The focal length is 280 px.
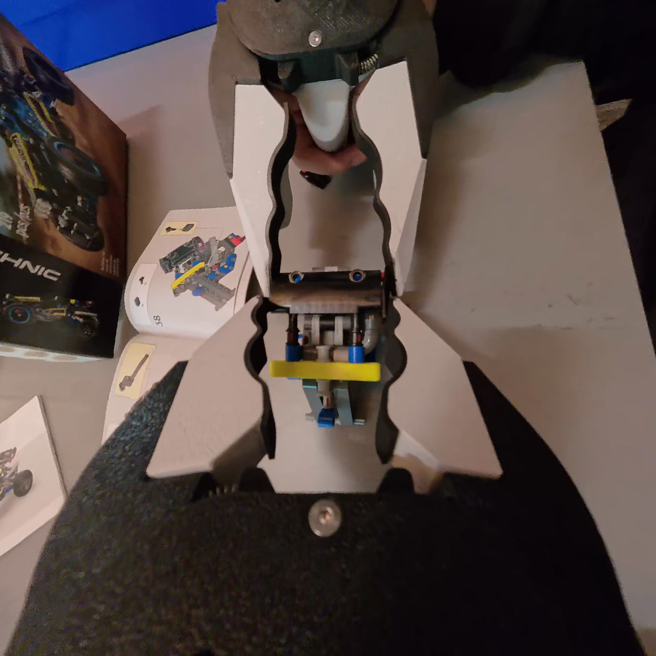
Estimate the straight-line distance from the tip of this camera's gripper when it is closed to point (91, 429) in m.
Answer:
0.232

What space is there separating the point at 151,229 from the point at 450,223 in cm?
27.1

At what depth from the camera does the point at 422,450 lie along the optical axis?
65 millimetres

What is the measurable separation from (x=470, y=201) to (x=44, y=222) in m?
0.312

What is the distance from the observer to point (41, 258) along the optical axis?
0.195 m

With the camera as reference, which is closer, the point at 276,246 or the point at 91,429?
the point at 276,246

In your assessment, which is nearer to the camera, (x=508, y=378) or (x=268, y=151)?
(x=268, y=151)

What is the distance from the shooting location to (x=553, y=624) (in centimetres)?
3.9

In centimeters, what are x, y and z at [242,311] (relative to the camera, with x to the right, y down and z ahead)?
(-3.6, -0.7, 11.8)

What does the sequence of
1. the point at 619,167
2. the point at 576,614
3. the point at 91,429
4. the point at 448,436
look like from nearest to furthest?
the point at 576,614, the point at 448,436, the point at 619,167, the point at 91,429

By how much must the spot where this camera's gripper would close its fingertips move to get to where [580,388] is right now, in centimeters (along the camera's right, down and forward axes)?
(14.4, 4.9, 0.5)

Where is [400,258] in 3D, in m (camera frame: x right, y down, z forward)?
(0.036, -0.034, 0.136)

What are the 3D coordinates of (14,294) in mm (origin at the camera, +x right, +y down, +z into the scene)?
(-202, -22, 178)

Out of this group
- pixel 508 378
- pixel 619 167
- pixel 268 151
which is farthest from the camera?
pixel 619 167

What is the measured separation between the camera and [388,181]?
129 mm

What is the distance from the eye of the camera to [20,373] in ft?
0.856

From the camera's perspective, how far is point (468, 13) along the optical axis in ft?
0.596

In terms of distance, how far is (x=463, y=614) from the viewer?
0.130 ft

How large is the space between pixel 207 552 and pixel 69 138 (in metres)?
0.343

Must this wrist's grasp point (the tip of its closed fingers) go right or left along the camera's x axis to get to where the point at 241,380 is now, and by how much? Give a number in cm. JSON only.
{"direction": "left", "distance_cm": 2.6}

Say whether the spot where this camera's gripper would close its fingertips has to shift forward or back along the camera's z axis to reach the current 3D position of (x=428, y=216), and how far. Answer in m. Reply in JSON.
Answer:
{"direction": "forward", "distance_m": 0.052}

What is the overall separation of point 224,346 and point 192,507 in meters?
0.055

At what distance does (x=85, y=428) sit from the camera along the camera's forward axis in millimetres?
229

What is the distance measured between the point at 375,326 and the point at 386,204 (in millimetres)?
59

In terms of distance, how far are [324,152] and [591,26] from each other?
211 mm

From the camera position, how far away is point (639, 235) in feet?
0.574
